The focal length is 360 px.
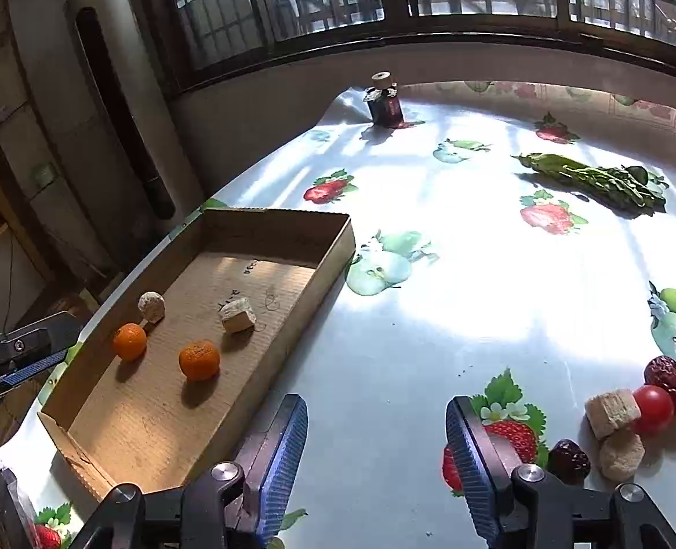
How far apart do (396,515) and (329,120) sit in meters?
0.639

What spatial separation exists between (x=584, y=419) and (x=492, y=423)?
60mm

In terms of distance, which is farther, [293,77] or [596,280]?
[293,77]

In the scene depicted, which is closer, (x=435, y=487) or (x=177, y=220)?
(x=435, y=487)

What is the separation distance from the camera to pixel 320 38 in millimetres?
1317

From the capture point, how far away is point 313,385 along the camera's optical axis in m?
0.238

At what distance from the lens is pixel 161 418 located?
9.47 inches

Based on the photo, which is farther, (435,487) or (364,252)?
(364,252)

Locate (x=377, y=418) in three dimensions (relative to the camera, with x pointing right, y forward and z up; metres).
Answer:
(0.023, 0.207, -0.089)

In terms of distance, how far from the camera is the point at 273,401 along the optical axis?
0.234 meters

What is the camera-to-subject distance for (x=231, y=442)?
20.2cm

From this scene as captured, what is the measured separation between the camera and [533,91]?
0.489 m

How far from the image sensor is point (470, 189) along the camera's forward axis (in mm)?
379

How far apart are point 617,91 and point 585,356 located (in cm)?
114.5

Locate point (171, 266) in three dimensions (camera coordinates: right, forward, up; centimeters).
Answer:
(-19.1, 37.6, 1.3)

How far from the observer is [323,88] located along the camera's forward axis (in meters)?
1.349

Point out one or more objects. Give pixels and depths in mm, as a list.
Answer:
- red tomato [654, 409]: 132 mm

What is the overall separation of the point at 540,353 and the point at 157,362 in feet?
1.028
